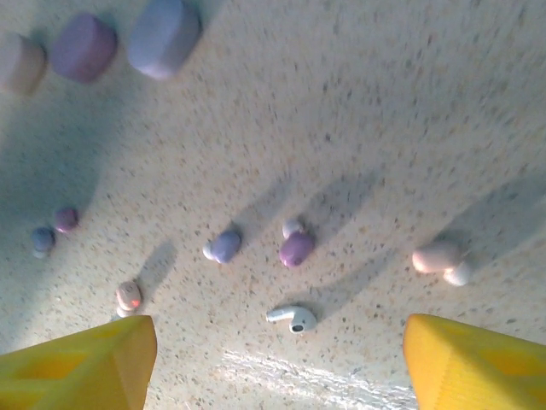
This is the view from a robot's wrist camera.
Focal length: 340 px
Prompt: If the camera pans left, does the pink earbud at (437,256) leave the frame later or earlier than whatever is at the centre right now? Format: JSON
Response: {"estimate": "earlier"}

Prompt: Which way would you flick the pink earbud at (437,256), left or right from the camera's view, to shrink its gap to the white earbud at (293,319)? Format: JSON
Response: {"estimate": "left"}

